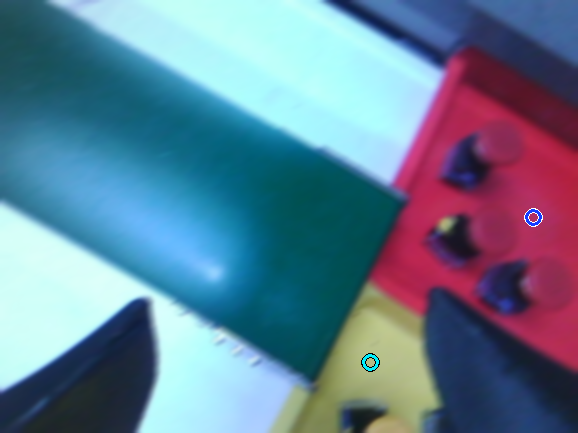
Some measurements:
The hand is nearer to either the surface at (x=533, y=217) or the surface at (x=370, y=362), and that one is the surface at (x=370, y=362).
